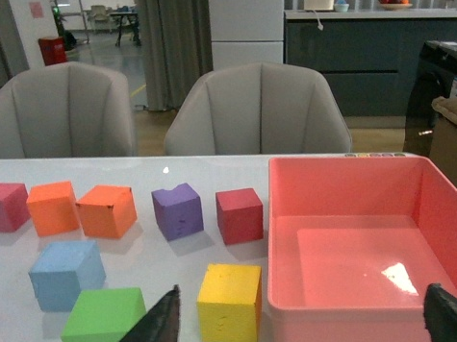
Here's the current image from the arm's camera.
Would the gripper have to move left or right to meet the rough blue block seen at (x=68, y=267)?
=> left
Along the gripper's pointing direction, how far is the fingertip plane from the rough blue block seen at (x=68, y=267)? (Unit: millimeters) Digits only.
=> 265
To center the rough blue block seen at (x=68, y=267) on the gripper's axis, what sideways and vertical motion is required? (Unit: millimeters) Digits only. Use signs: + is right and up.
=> (-220, -203)
